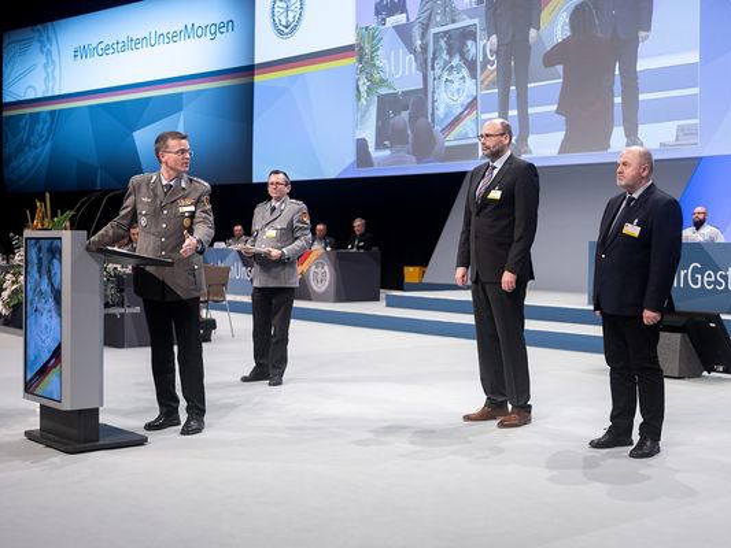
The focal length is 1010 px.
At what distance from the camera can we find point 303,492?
3777 millimetres

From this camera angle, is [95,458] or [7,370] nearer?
[95,458]

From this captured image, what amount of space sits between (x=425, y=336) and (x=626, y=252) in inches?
225

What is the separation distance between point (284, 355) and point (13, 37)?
17.1 meters

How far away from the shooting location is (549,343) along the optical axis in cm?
903

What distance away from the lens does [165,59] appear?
18.0 metres

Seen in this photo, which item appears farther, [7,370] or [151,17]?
[151,17]

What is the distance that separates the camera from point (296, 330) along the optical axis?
34.8ft

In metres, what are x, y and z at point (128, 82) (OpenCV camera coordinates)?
(-4.40, -3.55, 18.66)

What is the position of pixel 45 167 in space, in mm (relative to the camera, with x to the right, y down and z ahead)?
(-6580, -2189, 20693)

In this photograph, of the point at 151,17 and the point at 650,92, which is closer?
the point at 650,92

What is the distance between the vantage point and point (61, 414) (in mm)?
4562

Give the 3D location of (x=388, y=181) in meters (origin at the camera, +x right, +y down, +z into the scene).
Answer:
(0.37, -1.46, 15.88)

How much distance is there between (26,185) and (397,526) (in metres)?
19.4

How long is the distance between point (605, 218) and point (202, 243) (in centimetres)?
187

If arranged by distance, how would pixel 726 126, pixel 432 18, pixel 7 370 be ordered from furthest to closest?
pixel 432 18 > pixel 726 126 > pixel 7 370

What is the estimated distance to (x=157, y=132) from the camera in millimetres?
18170

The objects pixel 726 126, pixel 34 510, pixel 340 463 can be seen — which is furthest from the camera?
pixel 726 126

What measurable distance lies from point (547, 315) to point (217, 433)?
5.86 metres

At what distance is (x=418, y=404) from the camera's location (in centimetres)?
588

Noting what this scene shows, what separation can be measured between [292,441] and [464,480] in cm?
104

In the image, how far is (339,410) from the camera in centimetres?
567

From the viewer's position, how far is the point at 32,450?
14.7 ft
